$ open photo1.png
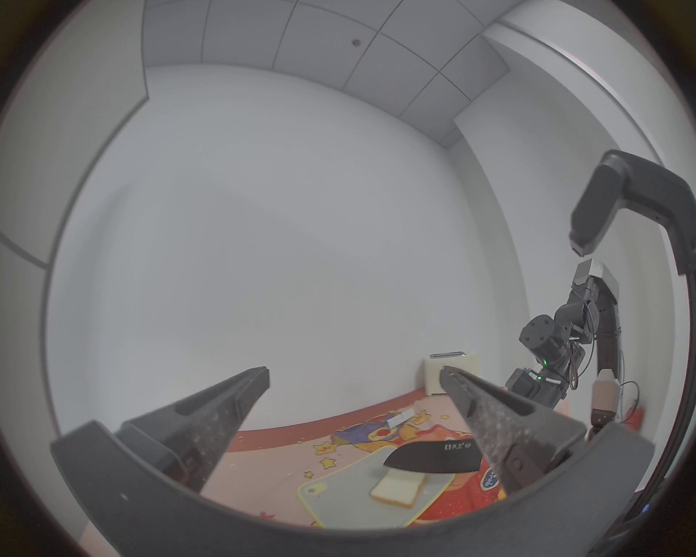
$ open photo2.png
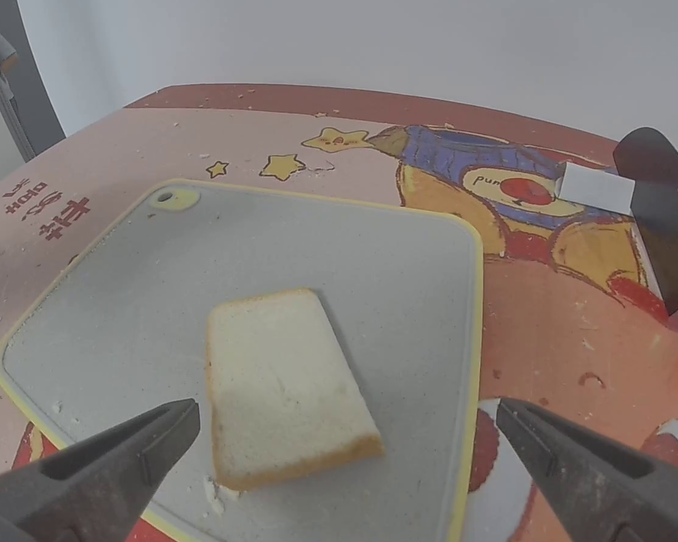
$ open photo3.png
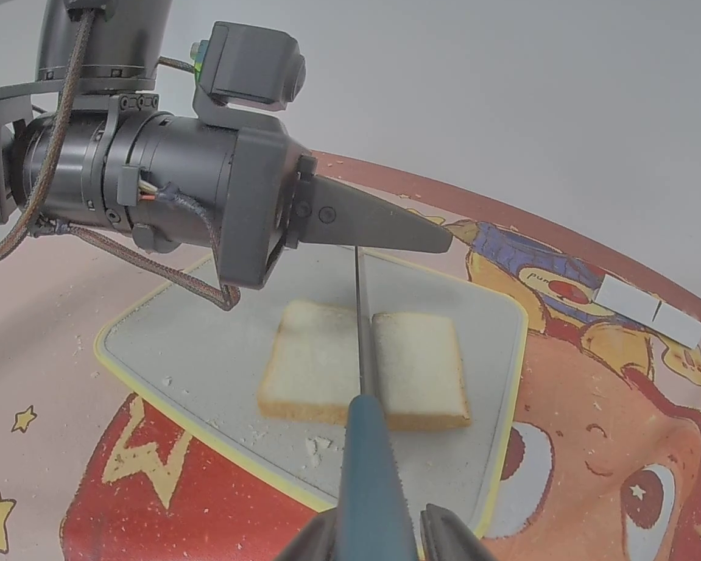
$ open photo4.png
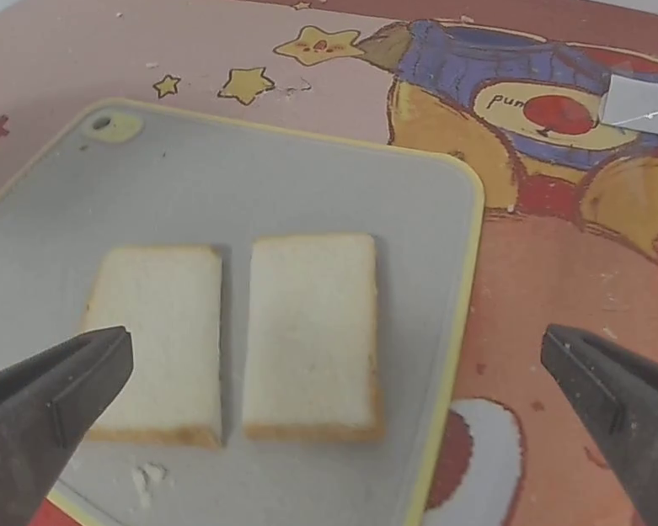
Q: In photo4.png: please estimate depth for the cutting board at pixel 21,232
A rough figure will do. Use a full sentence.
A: The cutting board at pixel 21,232 lies at roughly 21 cm from the camera.
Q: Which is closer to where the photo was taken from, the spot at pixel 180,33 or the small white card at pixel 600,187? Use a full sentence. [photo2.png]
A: Between the spot at pixel 180,33 and the small white card at pixel 600,187, the lens is nearest to the small white card at pixel 600,187.
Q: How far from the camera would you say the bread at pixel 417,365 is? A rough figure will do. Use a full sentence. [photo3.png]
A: Relative to the camera, the bread at pixel 417,365 sits at a depth of 16 cm.
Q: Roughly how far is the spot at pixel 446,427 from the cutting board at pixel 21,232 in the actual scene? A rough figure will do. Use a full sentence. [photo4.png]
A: The distance from the spot at pixel 446,427 to the cutting board at pixel 21,232 is 22 cm.
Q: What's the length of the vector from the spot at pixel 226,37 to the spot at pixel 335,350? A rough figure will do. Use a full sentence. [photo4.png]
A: Taking depth into account, the spot at pixel 226,37 and the spot at pixel 335,350 are 27 cm apart.
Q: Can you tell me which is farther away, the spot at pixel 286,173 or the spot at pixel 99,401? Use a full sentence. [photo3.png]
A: Looking at the spot at pixel 286,173 and the spot at pixel 99,401, the one further back is the spot at pixel 99,401.
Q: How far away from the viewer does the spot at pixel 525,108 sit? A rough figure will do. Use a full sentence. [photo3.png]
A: Seen from the camera, the spot at pixel 525,108 lies at a depth of 37 cm.
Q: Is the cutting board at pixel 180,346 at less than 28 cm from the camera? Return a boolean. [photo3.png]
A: true
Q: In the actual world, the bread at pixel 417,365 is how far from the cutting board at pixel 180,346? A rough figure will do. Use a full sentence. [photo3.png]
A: The distance separating the bread at pixel 417,365 and the cutting board at pixel 180,346 is roughly 14 cm.
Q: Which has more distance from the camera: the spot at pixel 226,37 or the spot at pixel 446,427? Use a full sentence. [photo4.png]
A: Of the spot at pixel 446,427 and the spot at pixel 226,37, the more remote from the camera is the spot at pixel 226,37.
